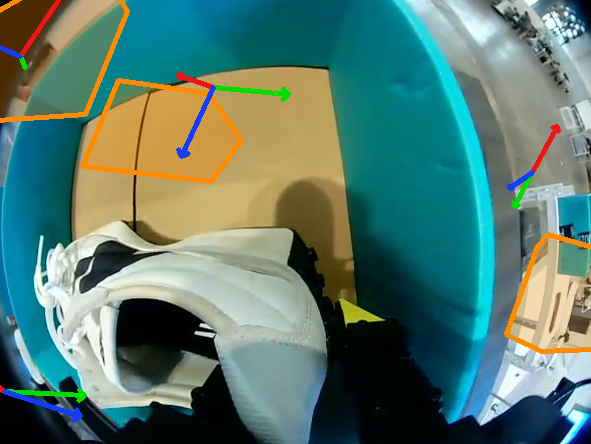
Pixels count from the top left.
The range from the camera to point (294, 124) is 175mm.
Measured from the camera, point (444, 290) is 67mm away.
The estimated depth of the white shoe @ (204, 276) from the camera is 75mm.
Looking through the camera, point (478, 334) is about 46mm away.
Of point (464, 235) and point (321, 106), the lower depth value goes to point (464, 235).
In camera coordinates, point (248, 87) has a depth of 174mm.
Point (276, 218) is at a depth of 172mm.
